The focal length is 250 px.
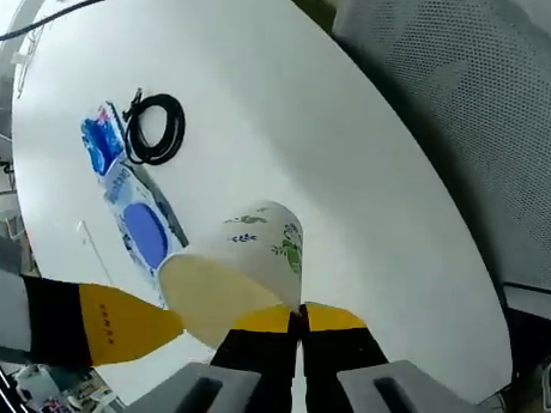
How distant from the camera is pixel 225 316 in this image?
0.349ft

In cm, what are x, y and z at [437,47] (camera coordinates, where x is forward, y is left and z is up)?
(14.4, -13.1, 13.1)

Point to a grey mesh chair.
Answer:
(484, 111)

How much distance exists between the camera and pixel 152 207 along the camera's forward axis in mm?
342

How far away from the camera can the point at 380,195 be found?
0.835 feet

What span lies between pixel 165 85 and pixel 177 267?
32.1 centimetres

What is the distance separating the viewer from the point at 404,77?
0.689 ft

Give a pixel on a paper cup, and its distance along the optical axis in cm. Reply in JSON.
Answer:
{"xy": [235, 271], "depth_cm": 9.4}

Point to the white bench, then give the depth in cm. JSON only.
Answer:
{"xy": [304, 137], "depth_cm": 27.0}

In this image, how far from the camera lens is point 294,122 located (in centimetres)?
27.1

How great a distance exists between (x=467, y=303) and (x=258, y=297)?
0.30 m

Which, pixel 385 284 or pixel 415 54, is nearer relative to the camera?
pixel 415 54

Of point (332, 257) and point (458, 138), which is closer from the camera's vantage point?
point (458, 138)

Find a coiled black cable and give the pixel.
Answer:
[157,128]

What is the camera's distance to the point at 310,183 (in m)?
0.28

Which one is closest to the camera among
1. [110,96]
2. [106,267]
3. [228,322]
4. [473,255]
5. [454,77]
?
[228,322]

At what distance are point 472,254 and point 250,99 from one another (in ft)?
1.07

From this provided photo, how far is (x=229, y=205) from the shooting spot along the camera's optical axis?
0.31 m

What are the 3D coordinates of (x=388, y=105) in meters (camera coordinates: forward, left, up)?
(0.236, -0.120, 0.108)

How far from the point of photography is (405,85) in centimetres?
21.9

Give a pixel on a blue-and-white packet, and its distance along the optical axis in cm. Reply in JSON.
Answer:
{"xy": [143, 222], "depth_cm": 35.0}

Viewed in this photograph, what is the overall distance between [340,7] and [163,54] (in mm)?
273
